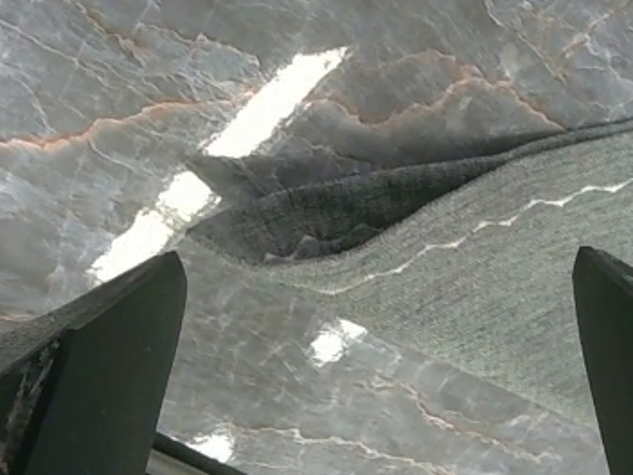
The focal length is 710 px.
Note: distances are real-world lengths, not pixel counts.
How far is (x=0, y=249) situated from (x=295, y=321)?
0.322 feet

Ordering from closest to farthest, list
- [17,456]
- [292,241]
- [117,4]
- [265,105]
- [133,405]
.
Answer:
1. [17,456]
2. [133,405]
3. [117,4]
4. [265,105]
5. [292,241]

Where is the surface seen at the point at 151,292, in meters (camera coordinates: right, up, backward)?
(-0.030, -0.010, -0.135)

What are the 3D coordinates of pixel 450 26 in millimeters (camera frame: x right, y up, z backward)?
(41, 65, -209)

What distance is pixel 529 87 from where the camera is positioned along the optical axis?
0.740 ft

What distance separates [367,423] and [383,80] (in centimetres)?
14.7

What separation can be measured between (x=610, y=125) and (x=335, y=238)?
0.346 ft

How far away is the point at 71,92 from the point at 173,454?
0.15 meters

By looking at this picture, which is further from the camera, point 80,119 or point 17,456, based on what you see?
point 80,119

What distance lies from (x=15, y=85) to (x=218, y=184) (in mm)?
63

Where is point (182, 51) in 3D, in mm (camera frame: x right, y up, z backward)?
(-37, 52, -198)

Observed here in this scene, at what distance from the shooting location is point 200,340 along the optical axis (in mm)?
253

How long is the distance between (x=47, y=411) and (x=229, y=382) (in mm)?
172

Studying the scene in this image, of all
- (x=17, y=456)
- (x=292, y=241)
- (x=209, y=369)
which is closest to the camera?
(x=17, y=456)

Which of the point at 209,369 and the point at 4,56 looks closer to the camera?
the point at 4,56

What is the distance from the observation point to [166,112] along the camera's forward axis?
0.679 ft

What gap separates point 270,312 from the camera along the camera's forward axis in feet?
0.83

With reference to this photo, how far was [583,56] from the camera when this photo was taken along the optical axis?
8.81 inches

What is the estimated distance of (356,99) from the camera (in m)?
0.22

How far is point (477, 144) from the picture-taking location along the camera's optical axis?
236mm

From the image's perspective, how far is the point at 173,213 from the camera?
8.86 inches

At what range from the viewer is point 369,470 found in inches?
12.15

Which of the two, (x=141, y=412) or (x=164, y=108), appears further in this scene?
(x=164, y=108)
